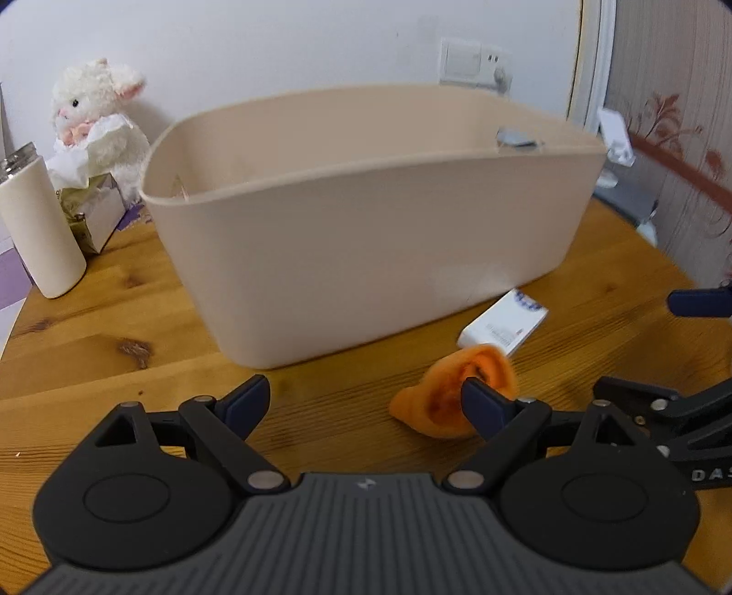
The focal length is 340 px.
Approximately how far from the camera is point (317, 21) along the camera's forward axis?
0.392m

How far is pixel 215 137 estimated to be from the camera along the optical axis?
0.793 ft

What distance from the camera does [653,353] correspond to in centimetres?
19.2

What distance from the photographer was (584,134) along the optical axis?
0.657 ft

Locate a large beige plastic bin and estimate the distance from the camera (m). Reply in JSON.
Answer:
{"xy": [366, 228], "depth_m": 0.133}

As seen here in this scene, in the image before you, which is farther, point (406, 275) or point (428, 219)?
point (406, 275)

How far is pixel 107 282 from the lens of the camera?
252mm

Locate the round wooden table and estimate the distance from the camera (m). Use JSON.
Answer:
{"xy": [114, 320], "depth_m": 0.218}

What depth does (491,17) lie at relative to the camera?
453 millimetres

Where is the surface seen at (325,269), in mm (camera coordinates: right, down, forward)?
(-18, -12, 142)

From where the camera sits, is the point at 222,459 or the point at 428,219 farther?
the point at 428,219

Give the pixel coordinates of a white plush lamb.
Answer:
[98,105]

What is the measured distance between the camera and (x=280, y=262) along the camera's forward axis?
0.130 meters

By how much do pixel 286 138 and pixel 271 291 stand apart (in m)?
0.195

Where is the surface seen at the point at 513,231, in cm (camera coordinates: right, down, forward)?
(8.1, -3.7, 17.7)

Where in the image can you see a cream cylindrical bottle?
(39, 224)

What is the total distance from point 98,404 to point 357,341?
179mm

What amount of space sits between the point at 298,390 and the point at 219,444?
112 mm

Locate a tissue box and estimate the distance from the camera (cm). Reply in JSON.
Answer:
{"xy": [93, 211], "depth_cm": 27.4}

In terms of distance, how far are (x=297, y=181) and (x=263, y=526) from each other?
98mm

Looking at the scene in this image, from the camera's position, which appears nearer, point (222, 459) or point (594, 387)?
point (222, 459)

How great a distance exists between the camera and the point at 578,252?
0.929 feet
